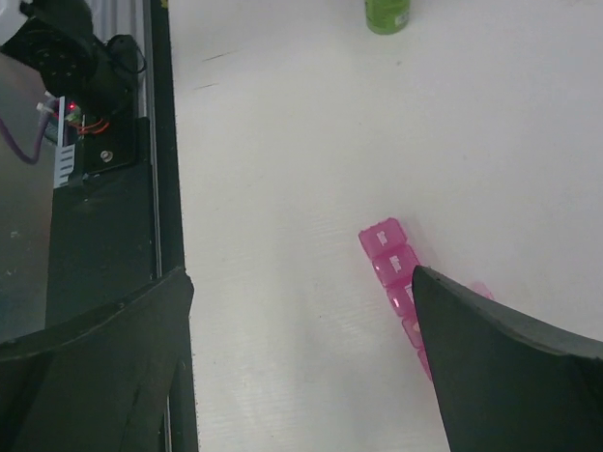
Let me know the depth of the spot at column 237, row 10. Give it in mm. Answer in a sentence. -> From where the picture was taken, the spot at column 237, row 10 is about 497 mm away.
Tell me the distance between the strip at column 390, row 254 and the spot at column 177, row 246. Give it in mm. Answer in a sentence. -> The Euclidean distance from the strip at column 390, row 254 to the spot at column 177, row 246 measures 227 mm.
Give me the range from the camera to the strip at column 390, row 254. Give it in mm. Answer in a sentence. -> Seen from the camera, the strip at column 390, row 254 lies at a depth of 335 mm.
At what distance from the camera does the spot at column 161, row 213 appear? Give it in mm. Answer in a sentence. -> The z-distance from the camera to the spot at column 161, row 213 is 426 mm.
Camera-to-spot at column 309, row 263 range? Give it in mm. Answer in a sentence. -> The camera is separated from the spot at column 309, row 263 by 372 mm.
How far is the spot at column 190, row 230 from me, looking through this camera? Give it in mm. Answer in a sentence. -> The estimated depth of the spot at column 190, row 230 from the camera is 411 mm.
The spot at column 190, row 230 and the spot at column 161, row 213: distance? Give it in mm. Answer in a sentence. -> The real-world distance between the spot at column 190, row 230 and the spot at column 161, row 213 is approximately 44 mm.
